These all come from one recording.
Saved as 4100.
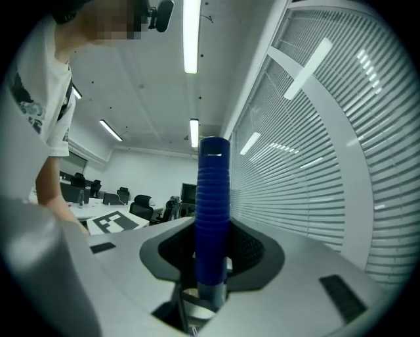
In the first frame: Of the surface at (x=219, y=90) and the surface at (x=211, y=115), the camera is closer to the surface at (x=219, y=90).
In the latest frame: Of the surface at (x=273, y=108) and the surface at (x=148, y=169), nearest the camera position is the surface at (x=273, y=108).
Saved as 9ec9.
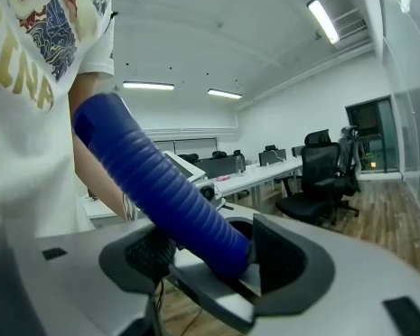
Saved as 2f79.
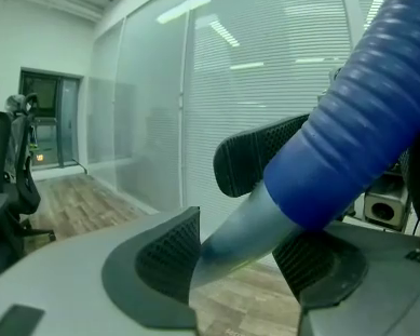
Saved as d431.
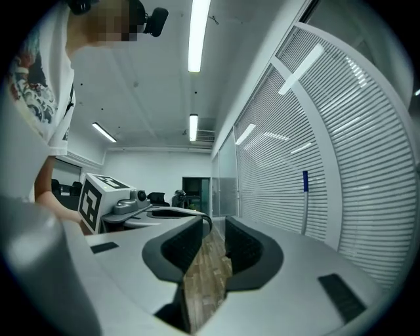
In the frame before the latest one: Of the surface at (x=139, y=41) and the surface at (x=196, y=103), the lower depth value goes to the surface at (x=196, y=103).
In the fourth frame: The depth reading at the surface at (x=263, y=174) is 1.0 m.
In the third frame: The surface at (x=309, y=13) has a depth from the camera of 0.6 m.
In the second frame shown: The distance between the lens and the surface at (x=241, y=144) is 5.5 m.
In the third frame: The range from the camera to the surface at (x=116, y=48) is 1.7 m.
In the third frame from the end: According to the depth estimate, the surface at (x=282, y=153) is 2.6 m from the camera.
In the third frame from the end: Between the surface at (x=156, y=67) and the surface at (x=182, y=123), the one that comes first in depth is the surface at (x=156, y=67).
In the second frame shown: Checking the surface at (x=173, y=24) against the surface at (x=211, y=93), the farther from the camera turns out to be the surface at (x=211, y=93).
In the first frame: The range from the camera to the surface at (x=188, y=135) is 2.9 m.
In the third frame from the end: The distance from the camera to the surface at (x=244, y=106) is 4.9 m.
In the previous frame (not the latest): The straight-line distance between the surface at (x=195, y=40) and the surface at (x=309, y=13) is 0.8 m.
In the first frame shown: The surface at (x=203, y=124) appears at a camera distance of 3.2 m.
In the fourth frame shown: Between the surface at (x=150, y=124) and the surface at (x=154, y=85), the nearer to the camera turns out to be the surface at (x=154, y=85).
